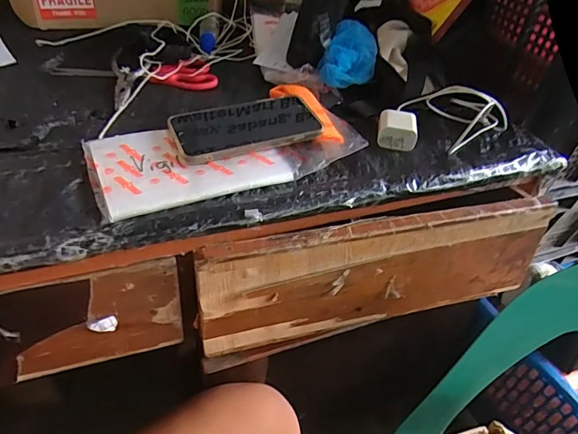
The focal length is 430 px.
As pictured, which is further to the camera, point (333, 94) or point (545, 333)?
point (333, 94)

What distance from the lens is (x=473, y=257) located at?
1.653ft

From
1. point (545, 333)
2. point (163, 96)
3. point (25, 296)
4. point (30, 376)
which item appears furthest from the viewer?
point (163, 96)

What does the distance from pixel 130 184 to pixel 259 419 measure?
0.886 ft

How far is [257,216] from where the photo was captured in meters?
0.398

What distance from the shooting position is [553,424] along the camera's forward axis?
2.132ft

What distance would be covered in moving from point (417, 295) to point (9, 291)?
41.2 centimetres

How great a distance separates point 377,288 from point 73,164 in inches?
13.37

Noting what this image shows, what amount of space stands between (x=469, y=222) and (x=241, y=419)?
31.7cm

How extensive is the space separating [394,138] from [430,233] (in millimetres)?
118

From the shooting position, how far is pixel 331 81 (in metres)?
0.561

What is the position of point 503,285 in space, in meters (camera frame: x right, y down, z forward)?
(0.275, 0.088, 0.554)

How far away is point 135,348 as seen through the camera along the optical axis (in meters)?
0.427

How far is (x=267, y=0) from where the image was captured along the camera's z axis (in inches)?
30.65

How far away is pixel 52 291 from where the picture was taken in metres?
0.362

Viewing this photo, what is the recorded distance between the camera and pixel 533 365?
25.81 inches

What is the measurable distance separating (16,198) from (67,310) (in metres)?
0.106

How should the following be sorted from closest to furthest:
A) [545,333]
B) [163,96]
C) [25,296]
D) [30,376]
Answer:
[25,296], [30,376], [545,333], [163,96]

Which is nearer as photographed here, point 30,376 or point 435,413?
point 30,376

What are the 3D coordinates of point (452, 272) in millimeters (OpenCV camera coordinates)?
(193, 65, 508)

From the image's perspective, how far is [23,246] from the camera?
0.334 metres

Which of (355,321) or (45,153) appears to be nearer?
(45,153)

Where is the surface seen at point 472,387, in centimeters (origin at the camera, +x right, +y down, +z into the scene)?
(23.0, 21.4, 54.0)
